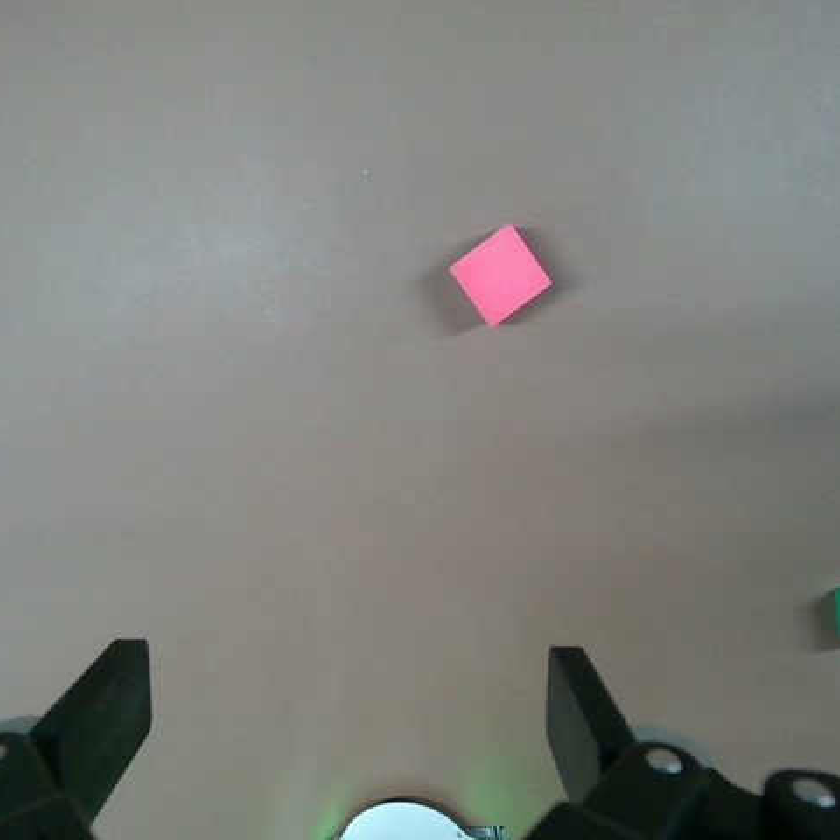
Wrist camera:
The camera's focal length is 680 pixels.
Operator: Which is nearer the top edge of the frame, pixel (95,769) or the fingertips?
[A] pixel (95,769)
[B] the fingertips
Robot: [B] the fingertips
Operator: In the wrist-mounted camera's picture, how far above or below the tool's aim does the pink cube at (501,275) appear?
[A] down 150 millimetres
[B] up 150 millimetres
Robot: [B] up 150 millimetres
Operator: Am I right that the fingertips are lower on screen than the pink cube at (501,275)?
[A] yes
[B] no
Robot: [A] yes
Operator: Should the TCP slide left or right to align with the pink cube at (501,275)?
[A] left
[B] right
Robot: [B] right
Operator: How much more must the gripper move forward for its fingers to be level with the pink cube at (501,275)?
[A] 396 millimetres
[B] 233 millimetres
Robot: [A] 396 millimetres
